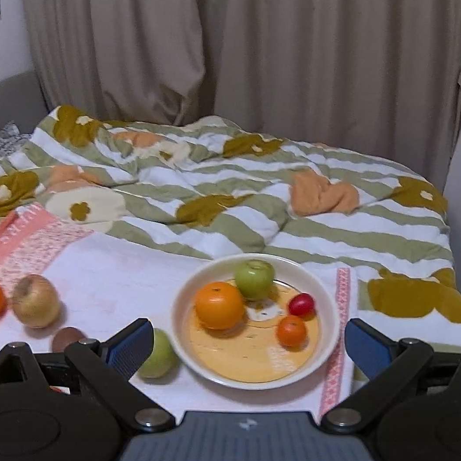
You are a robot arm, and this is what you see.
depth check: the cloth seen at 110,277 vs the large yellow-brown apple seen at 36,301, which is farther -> cloth
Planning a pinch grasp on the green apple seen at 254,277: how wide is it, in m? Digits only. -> 0.048
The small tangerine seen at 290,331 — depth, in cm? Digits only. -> 35.6
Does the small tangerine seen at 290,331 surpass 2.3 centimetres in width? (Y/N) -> Y
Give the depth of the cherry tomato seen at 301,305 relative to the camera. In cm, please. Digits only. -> 39.1
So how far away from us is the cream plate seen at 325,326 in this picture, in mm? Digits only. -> 377
